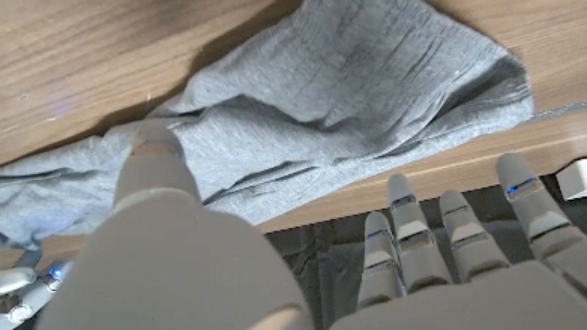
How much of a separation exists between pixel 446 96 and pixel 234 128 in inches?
5.37

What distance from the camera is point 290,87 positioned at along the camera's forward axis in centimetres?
18.0

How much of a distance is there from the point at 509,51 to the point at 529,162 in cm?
31.3

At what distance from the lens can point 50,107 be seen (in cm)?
22.5

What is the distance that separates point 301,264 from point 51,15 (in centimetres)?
52.0

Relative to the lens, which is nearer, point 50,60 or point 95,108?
point 50,60

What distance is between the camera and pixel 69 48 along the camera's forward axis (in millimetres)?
185

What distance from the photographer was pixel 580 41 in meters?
0.215

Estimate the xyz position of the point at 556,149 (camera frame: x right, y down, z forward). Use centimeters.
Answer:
(35.0, -2.0, 41.1)

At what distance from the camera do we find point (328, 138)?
0.194m

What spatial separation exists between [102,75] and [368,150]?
0.158m

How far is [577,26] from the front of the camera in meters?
0.201

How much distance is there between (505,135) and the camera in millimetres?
348

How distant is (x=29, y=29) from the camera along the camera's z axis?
0.172 meters

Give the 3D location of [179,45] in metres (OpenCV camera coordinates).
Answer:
(-0.057, -0.055, 0.189)

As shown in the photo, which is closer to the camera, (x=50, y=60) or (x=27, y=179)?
(x=50, y=60)

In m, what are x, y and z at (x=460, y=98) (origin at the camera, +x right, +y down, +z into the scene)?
(0.116, -0.042, 0.225)

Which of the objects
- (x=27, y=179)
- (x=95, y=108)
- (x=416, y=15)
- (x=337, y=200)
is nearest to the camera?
(x=416, y=15)

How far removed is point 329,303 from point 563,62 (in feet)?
1.550

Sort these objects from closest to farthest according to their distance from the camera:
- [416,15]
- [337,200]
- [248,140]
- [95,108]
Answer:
[416,15]
[248,140]
[95,108]
[337,200]

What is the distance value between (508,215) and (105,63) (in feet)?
1.920

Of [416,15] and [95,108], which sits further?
[95,108]

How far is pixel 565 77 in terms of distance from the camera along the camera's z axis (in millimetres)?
253
